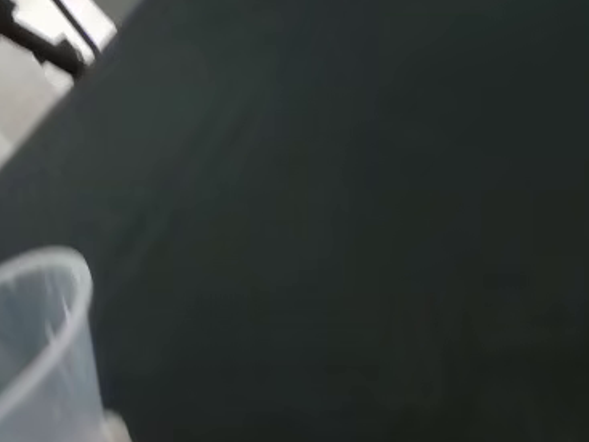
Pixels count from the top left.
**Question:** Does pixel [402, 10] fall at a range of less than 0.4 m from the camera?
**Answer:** No

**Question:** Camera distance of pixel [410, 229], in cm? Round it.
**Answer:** 40

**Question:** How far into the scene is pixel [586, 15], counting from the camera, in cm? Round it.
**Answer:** 45

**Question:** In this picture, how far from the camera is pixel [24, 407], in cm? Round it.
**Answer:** 20

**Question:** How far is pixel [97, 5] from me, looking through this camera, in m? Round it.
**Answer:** 2.80

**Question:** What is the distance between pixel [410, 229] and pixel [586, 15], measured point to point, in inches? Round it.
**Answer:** 5

